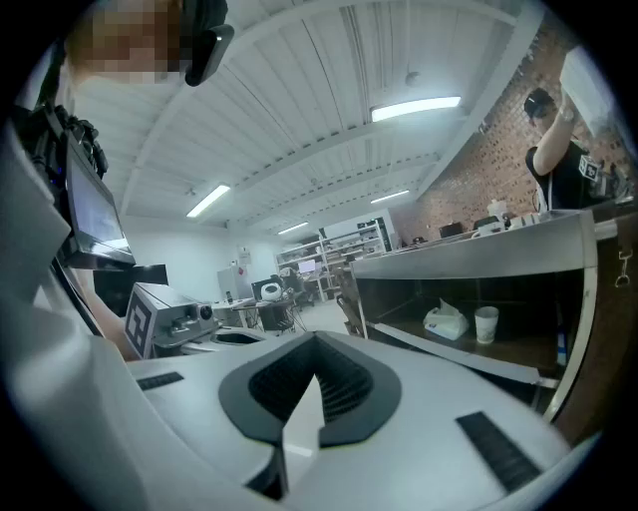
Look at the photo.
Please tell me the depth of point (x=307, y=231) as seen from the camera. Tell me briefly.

The depth of point (x=307, y=231) is 4.29 meters.

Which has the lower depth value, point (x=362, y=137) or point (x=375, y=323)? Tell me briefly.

Of point (x=362, y=137) and point (x=375, y=323), the camera is closer to point (x=375, y=323).

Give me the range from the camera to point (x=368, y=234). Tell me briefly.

From where the picture was taken, point (x=368, y=234) is about 3.84 meters away.

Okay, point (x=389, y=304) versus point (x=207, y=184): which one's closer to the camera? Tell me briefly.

Comparing point (x=389, y=304) with point (x=207, y=184), the nearer to the camera is point (x=389, y=304).

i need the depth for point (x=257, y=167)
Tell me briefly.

Point (x=257, y=167) lies at roughly 2.10 meters from the camera.

